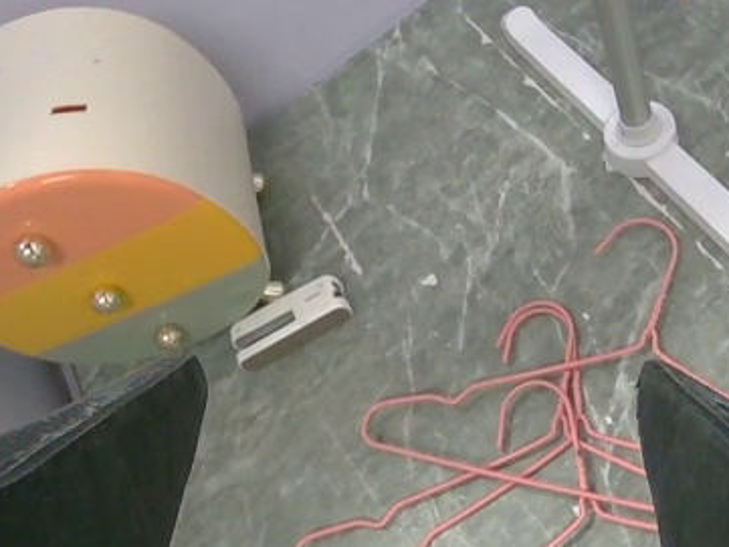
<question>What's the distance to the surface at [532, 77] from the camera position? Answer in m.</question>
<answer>0.707</answer>
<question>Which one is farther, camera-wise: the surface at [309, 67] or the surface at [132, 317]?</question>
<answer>surface at [309, 67]</answer>
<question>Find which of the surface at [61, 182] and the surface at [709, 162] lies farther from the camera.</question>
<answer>surface at [709, 162]</answer>
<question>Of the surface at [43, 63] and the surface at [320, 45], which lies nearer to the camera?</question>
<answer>surface at [43, 63]</answer>
